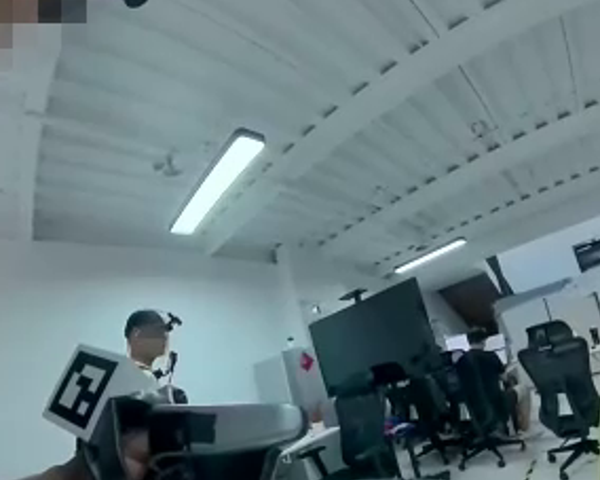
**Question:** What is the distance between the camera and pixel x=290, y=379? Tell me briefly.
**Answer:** The range from the camera to pixel x=290, y=379 is 108.1 inches.

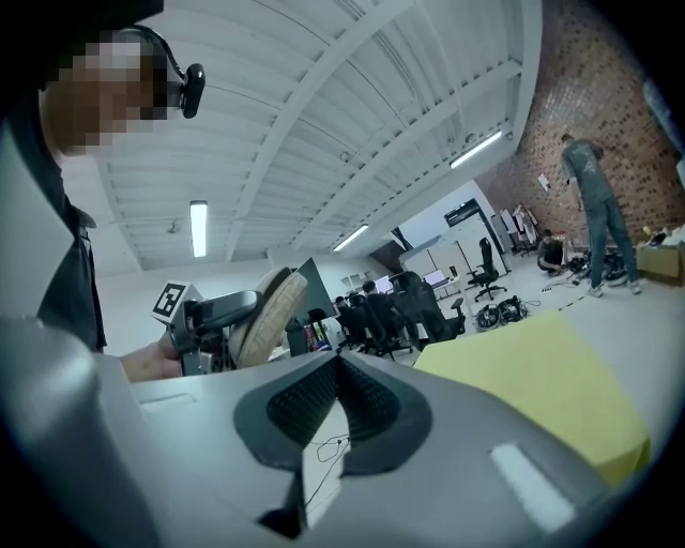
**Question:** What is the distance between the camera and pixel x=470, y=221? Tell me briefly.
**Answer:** The range from the camera to pixel x=470, y=221 is 141.5 inches.

